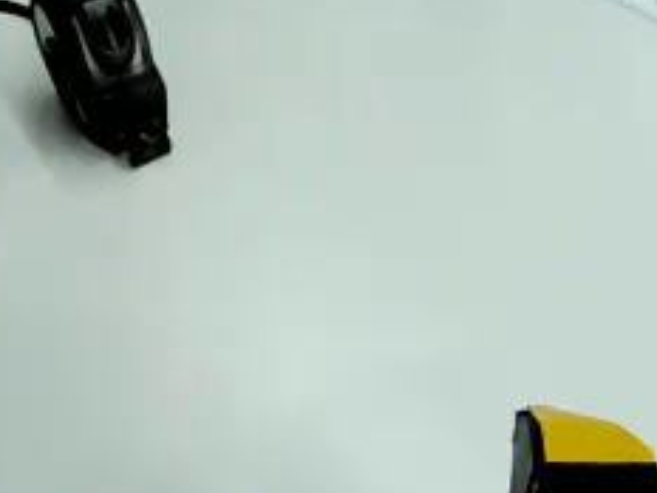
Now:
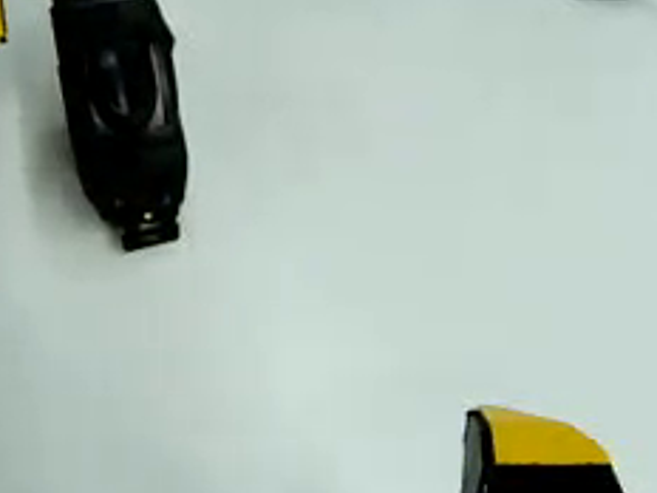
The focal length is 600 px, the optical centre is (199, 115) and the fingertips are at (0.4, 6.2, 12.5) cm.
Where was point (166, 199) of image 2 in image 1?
[155, 121]
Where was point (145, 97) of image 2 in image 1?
[126, 40]
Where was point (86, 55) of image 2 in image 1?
[73, 15]
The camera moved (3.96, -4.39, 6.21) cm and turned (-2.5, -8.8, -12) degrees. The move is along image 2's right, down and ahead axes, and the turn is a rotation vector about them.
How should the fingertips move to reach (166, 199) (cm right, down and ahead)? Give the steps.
Match in image 1: (155, 121)
Lens distortion: small
With the camera's turn undone = (155, 121) rotated by (2.5, 8.8, 12) degrees = (249, 95)
Parallax in y = 95 - 199 = -104 px
Pixels from centre = 95 - 115 = -20 px
Depth = (focal length * move down - pixels from centre * move ahead) / parallax = (600 * (-4.39) - (-20) * 6.21) / (-104) = (-2634 - (-124.2)) / (-104) = -2509.8 / (-104) = 24.1 cm
Right of the camera = (x - centre x) * depth / focal length = (166 - 199) * 24.1 / 600 = -1.3 cm
Down from the camera = (y - centre y) * depth / focal length = (199 - 115) * 24.1 / 600 = 3.4 cm
From the fingertips = (right, down, depth) - fingertips = (-1.3, 3.4, 24.1) - (0.4, 6.2, 12.5) = (-1.7, -2.8, 11.6) cm
Between the fingers? no
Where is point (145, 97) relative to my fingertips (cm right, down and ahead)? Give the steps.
Match in image 1: (126, 40)
Lens distortion: small
With the camera's turn undone = (126, 40) rotated by (2.5, 8.8, 12) degrees = (238, 10)
Parallax in x = 238 - 145 = 93 px
Pixels from centre = 238 - 199 = 39 px
Depth = (focal length * move right - pixels from centre * move ahead) / parallax = (600 * 3.96 - 39 * 6.21) / 93 = (2376 - 242.19) / 93 = 2133.81 / 93 = 22.9 cm
Right of the camera = (x - centre x) * depth / focal length = (145 - 199) * 22.9 / 600 = -2.1 cm
Down from the camera = (y - centre y) * depth / focal length = (97 - 115) * 22.9 / 600 = -0.7 cm
From the fingertips = (right, down, depth) - fingertips = (-2.1, -0.7, 22.9) - (0.4, 6.2, 12.5) = (-2.5, -6.9, 10.4) cm
Between the fingers? no
